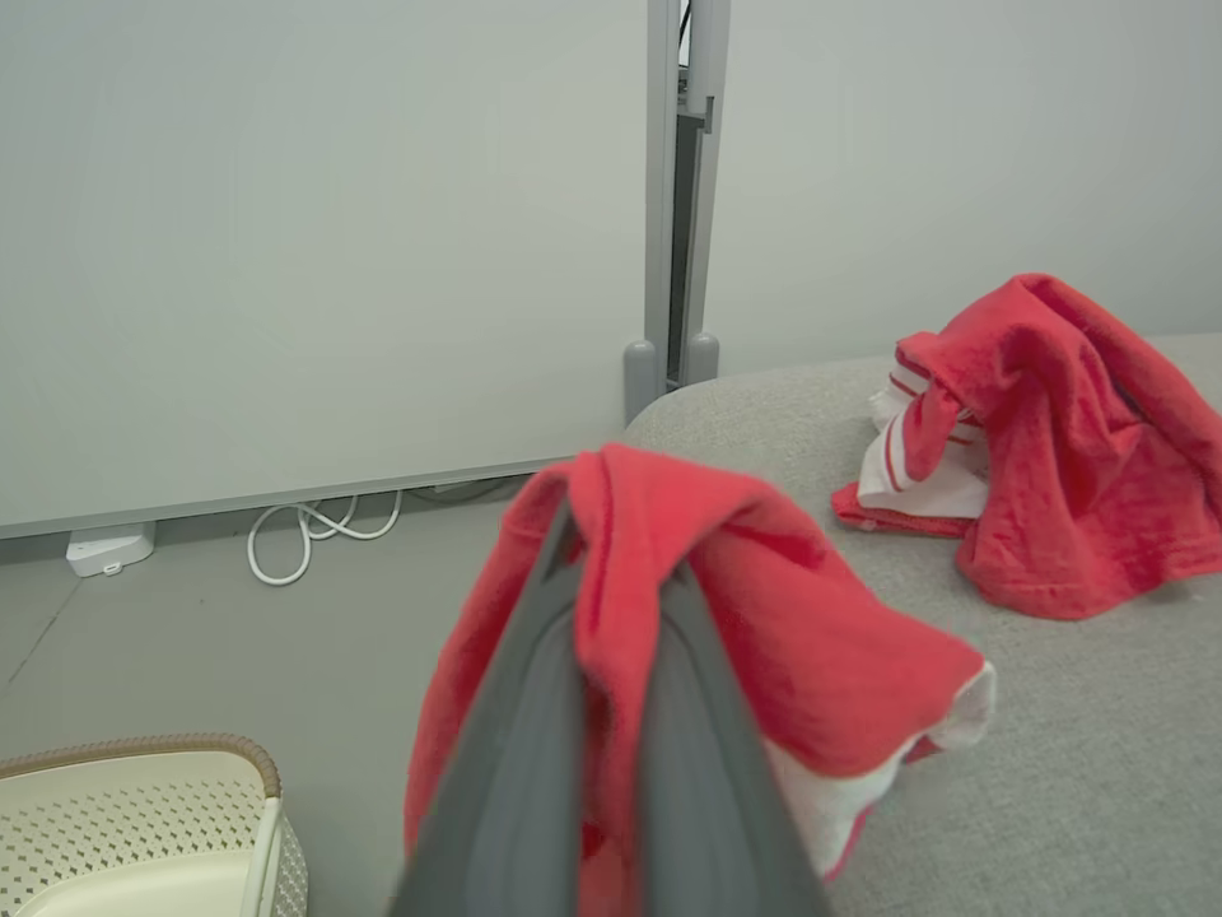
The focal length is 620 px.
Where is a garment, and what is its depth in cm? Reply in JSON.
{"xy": [1133, 488], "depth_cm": 24.6}
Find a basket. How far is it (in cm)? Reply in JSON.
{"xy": [120, 829], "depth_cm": 46.5}
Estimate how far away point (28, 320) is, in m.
0.595
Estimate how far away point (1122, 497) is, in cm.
24.7
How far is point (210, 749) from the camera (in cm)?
43.8
